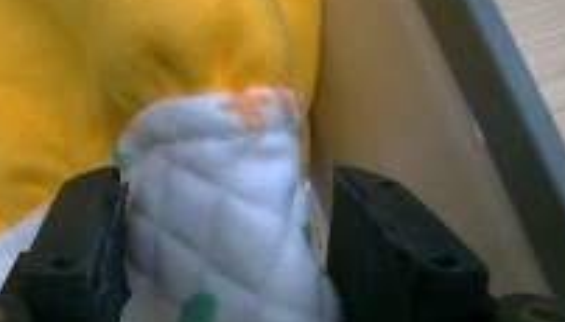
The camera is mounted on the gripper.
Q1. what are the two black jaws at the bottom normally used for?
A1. gripping and holding objects

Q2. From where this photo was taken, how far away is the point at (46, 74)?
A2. Roughly 11.6cm

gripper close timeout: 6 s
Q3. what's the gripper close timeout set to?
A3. The gripper close timeout is 6 s.

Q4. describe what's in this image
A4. A dark two-fingered gripper is around a white quilted fabric item with green and orange prints, next to yellow fabric inside a bin with a grey rim.

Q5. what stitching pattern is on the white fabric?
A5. diamond quilting

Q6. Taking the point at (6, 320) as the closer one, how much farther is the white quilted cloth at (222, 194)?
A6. Roughly 2.3cm

